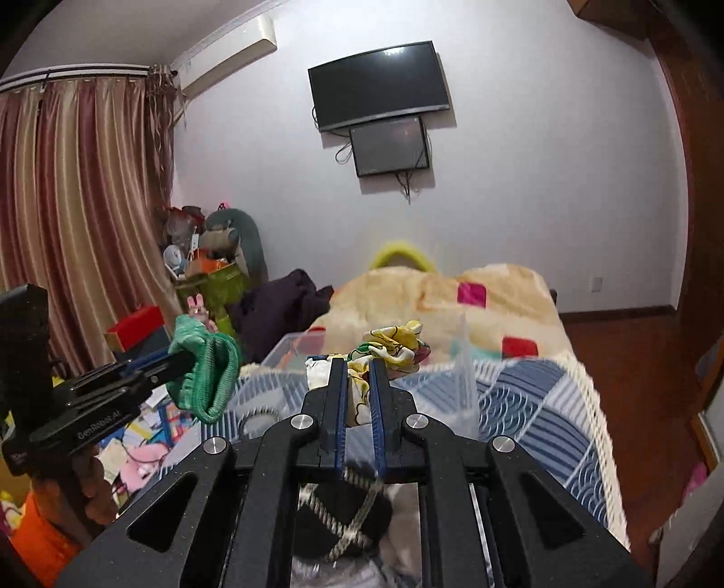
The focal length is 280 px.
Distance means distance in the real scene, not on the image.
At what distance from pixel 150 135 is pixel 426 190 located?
206.9cm

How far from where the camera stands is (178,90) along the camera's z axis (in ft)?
4.84

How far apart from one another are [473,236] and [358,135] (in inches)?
33.33

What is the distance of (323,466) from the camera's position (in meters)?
0.07

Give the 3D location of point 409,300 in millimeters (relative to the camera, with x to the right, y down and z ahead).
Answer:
(157, 0, 789)

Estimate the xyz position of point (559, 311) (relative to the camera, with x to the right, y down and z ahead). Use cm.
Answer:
(130.3, 7.3, 142.9)

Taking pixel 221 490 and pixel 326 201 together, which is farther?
pixel 326 201

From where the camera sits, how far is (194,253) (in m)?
1.64

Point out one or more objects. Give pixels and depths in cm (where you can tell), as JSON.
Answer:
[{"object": "yellow patterned cloth", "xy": [394, 346], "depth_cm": 14.4}, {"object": "clear plastic box", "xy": [466, 385]}, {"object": "braided cord", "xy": [352, 533]}]

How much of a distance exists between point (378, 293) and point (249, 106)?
5.343 feet

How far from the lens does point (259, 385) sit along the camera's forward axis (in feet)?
1.08

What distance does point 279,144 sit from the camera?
1.53m

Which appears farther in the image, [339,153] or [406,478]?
[339,153]

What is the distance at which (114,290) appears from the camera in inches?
51.77

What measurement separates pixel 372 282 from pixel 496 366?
2.007 ft

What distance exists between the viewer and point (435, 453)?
6.5 centimetres

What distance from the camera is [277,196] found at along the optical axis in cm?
168.7

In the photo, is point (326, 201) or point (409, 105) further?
point (326, 201)
